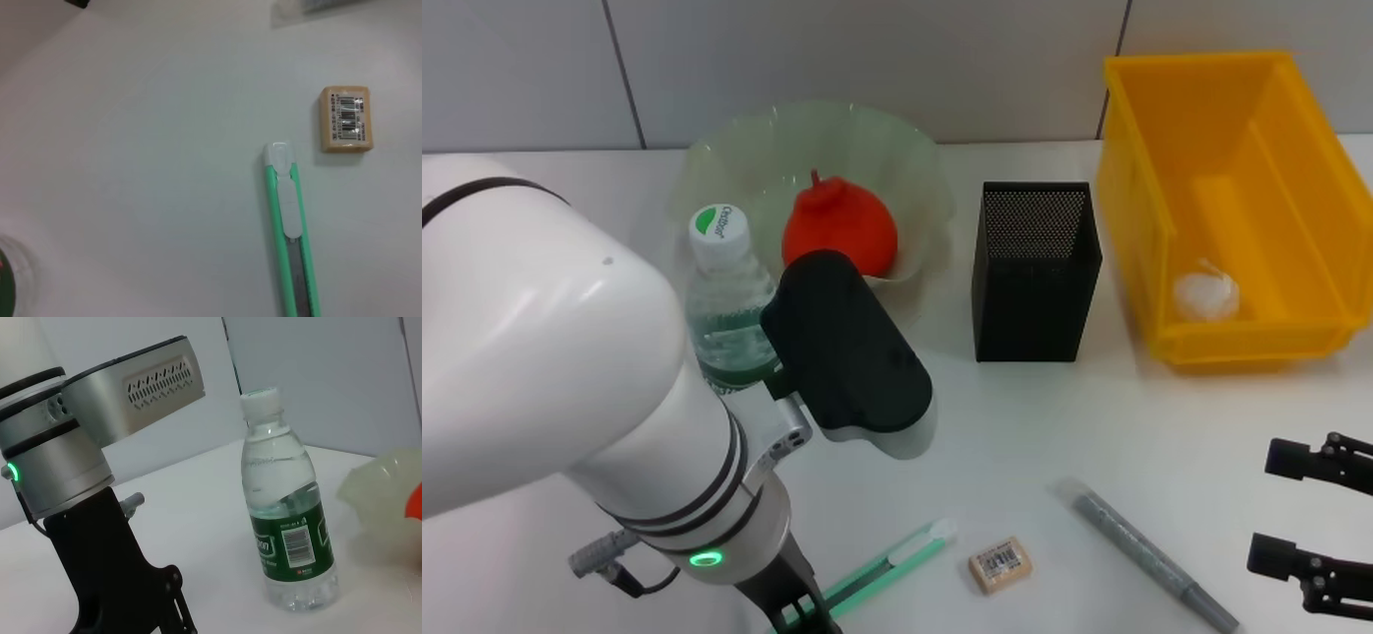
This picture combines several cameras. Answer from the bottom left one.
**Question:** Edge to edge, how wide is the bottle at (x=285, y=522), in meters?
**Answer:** About 0.06 m.

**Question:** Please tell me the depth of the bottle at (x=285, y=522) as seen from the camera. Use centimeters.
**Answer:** About 46 cm.

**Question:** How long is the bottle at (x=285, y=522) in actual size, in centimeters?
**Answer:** About 18 cm.

